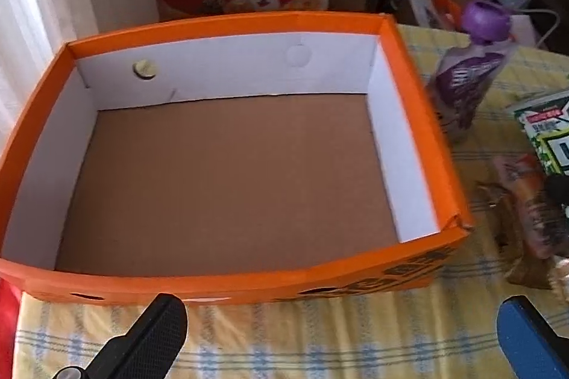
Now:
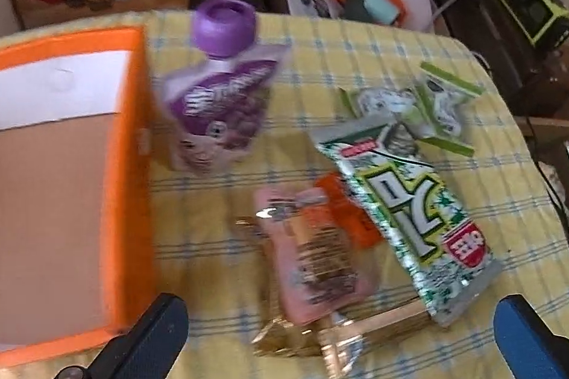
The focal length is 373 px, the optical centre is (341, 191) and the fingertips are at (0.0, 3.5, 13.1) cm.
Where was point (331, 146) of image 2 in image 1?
[520, 114]
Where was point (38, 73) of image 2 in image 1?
[271, 45]
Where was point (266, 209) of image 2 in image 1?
[504, 171]
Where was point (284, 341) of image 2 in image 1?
[525, 278]
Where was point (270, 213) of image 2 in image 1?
[507, 174]
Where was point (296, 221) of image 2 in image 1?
[522, 182]
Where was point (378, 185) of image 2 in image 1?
[555, 146]
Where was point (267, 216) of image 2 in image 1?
[505, 176]
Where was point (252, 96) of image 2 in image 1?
[480, 83]
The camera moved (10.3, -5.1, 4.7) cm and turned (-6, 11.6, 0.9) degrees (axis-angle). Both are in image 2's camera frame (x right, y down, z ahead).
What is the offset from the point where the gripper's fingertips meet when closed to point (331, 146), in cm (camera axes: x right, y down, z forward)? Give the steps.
Same point in image 1: (520, 114)
Lens distortion: too large to triangulate
Depth by eye: about 23.7 cm
Right of the camera = (x - centre x) * depth / focal length = (331 - 341) * 23.7 / 373 = -0.6 cm
Down from the camera = (y - centre y) * depth / focal length = (146 - 191) * 23.7 / 373 = -2.9 cm
Offset = (right, down, depth) - fingertips = (-0.6, -2.9, 23.7) - (0.0, 3.5, 13.1) = (-0.6, -6.4, 10.6) cm
If I closed now, would that point be between the fingertips? no
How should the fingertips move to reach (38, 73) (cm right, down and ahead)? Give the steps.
Same point in image 1: (271, 45)
Lens distortion: too large to triangulate
Depth by eye: about 17.6 cm
Right of the camera: about -20.0 cm
Down from the camera: about -7.8 cm
Offset = (right, down, depth) - fingertips = (-20.0, -7.8, 17.6) - (0.0, 3.5, 13.1) = (-20.0, -11.3, 4.5) cm
If I closed now, would that point be between the fingertips? no
